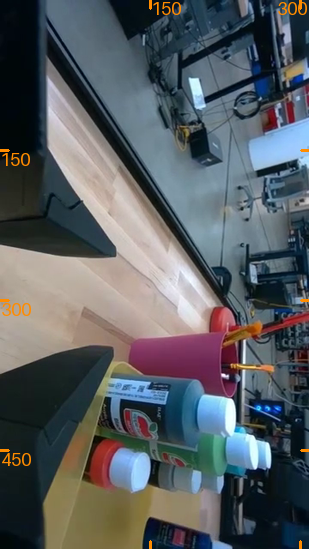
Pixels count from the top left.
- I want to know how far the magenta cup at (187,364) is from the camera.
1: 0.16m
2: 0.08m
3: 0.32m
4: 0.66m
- 3
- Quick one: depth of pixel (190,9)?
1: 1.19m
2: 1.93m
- 2
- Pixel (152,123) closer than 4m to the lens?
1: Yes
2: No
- 1
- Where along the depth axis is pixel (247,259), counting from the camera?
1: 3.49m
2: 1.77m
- 1
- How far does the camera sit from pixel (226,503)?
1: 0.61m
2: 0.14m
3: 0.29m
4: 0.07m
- 1
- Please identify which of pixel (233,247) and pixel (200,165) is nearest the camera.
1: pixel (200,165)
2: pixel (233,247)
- 1
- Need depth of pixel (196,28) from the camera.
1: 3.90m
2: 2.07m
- 2
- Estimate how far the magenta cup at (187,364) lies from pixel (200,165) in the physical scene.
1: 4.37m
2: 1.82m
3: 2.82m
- 3
